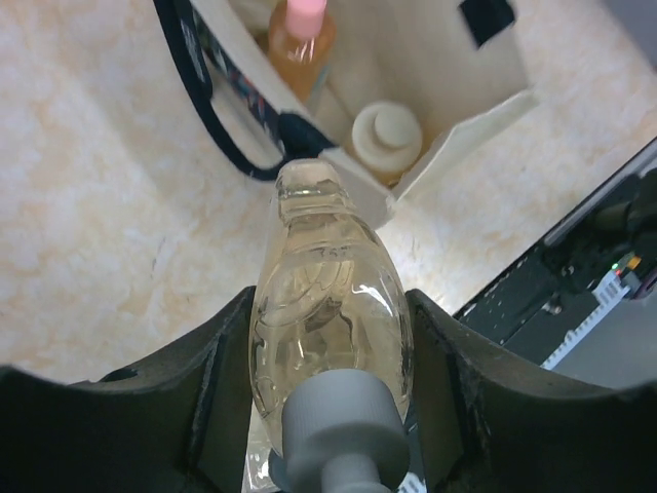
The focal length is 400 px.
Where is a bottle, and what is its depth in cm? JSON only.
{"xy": [302, 30], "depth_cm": 32.3}
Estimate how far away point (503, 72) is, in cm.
29.2
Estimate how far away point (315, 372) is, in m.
0.114
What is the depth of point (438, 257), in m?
0.510
